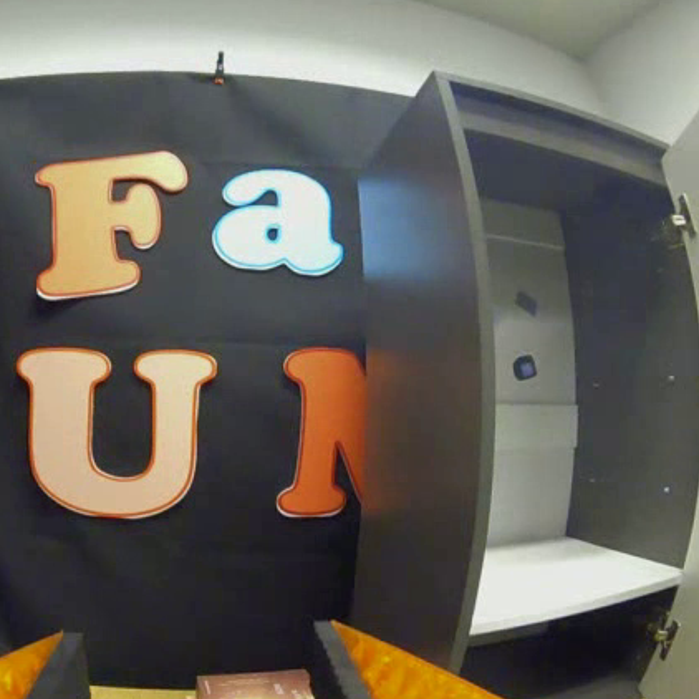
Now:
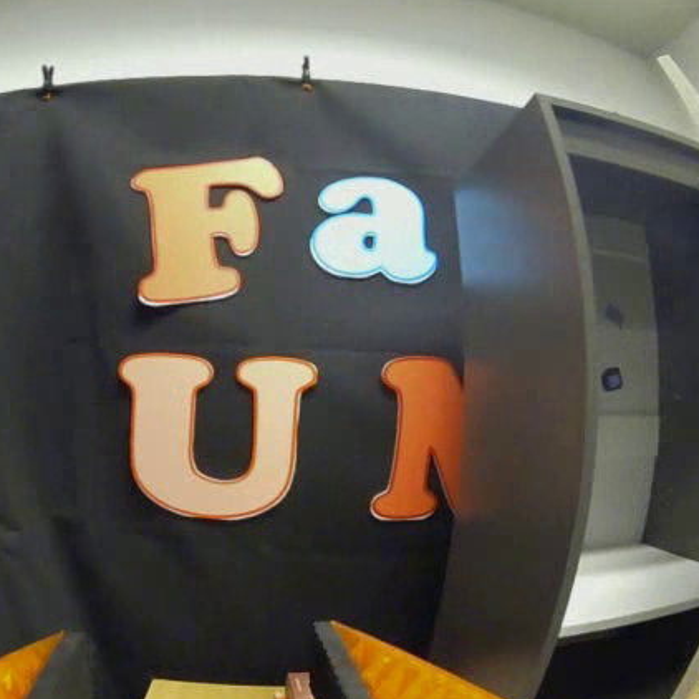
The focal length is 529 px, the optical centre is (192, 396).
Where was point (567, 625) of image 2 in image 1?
[478, 622]
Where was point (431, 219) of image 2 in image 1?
[337, 211]
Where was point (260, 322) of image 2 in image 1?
[160, 315]
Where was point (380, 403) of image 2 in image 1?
[283, 396]
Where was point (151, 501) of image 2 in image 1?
[51, 499]
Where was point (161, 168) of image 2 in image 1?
[66, 162]
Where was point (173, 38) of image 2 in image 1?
[90, 36]
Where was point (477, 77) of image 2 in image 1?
[396, 72]
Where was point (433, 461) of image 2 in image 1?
[340, 455]
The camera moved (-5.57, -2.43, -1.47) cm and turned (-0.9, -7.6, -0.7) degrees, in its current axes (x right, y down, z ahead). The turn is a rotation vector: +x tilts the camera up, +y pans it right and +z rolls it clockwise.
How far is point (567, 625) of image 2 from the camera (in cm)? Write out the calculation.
Same point in image 1: (478, 622)
Lens distortion: too large to triangulate
Depth by eye ~ 39.7 cm
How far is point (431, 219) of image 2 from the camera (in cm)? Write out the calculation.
Same point in image 1: (337, 211)
Lens distortion: too large to triangulate
Depth by eye ~ 90.7 cm
